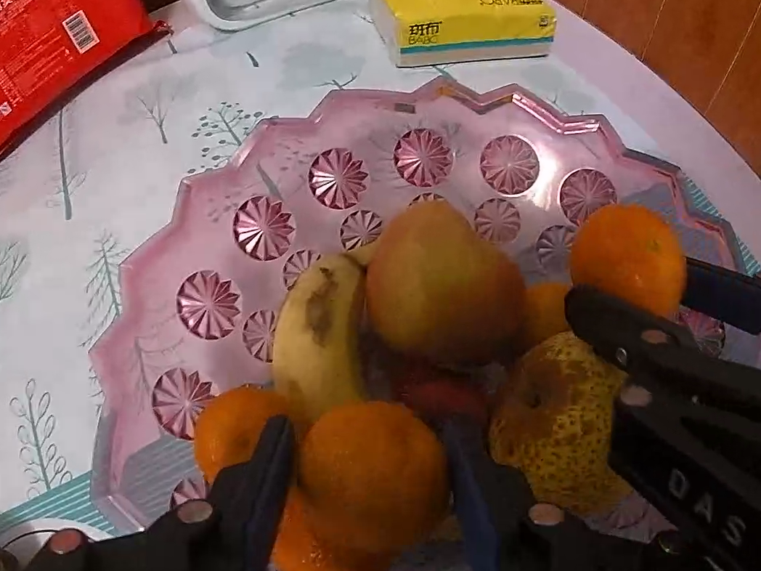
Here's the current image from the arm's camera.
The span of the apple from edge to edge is 63 mm.
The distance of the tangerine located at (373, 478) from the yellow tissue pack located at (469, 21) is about 323 mm.
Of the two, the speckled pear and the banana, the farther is the banana.
